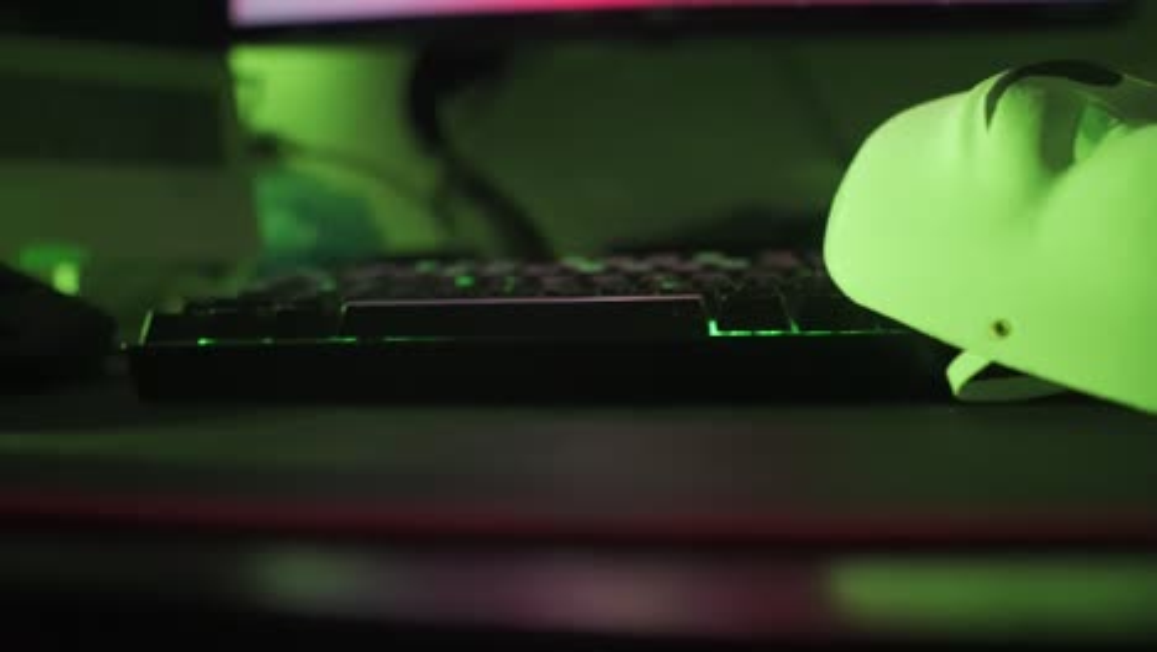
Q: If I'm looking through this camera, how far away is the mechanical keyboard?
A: 46 centimeters.
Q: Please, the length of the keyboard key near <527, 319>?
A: That's around 12 centimeters.
